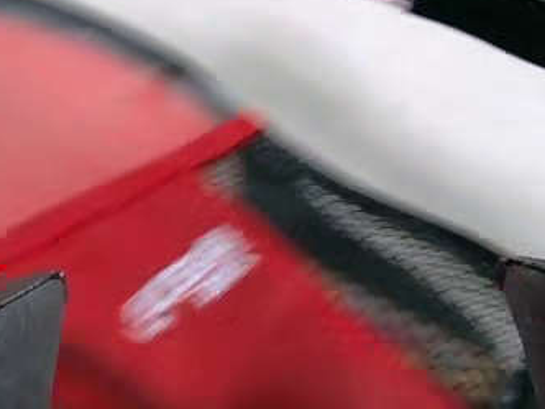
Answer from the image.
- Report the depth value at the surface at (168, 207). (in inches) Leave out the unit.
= 6.7
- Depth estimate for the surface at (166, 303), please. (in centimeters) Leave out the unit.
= 14.0
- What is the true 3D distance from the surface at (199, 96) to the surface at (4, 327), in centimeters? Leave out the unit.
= 18.9
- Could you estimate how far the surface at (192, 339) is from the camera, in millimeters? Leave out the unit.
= 135
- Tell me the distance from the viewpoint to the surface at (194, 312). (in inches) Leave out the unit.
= 5.6
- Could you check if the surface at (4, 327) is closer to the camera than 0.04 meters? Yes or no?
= No.
